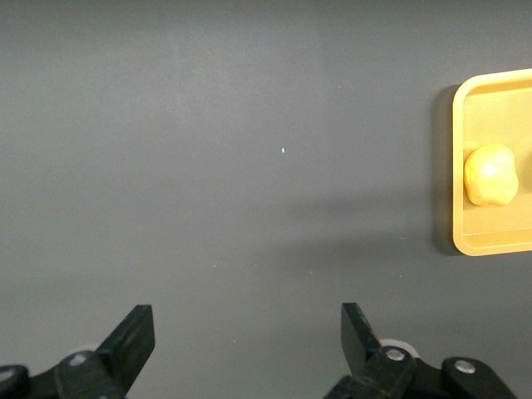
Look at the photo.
how much do i slide the jaws over and up or down so they're lined up on the lumpy yellow potato
[A] right: 31.6 cm, then up: 7.4 cm
[B] left: 31.6 cm, then down: 7.4 cm
[C] right: 31.6 cm, then down: 7.4 cm
[D] left: 31.6 cm, then up: 7.4 cm
=> [A]
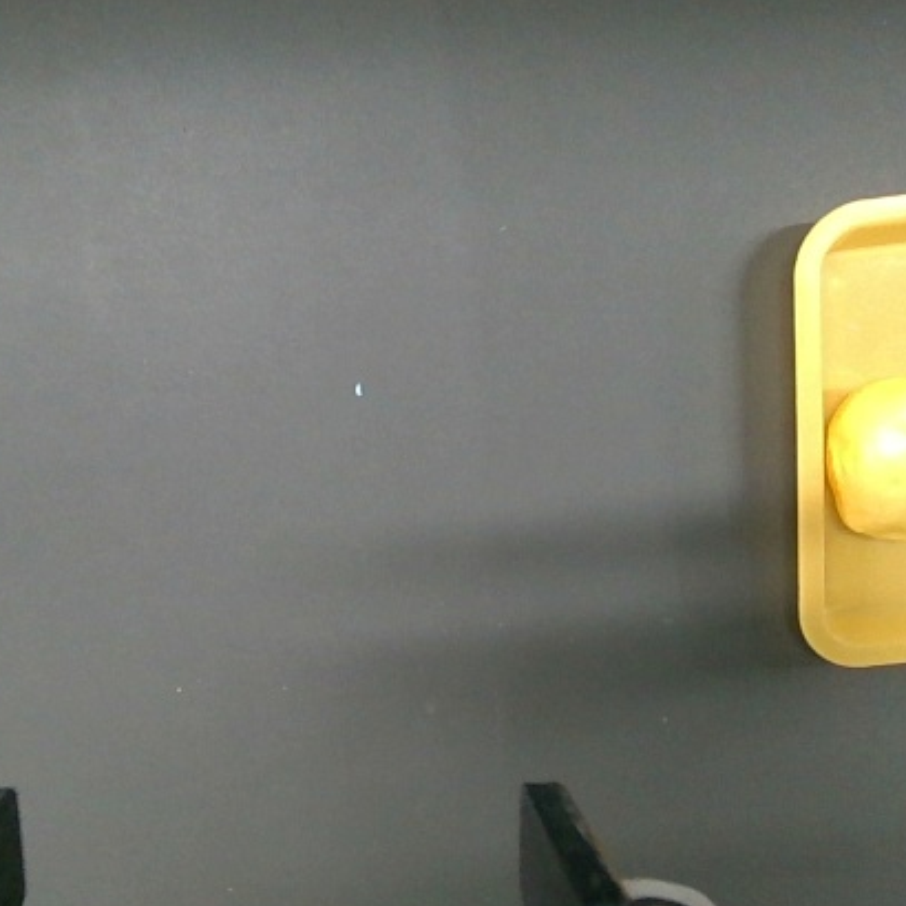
how much do i slide the jaws over and up or down so they're lined up on the lumpy yellow potato
[A] right: 31.0 cm, then down: 7.8 cm
[B] left: 31.0 cm, then down: 7.8 cm
[C] left: 31.0 cm, then up: 7.8 cm
[D] right: 31.0 cm, then up: 7.8 cm
=> [D]
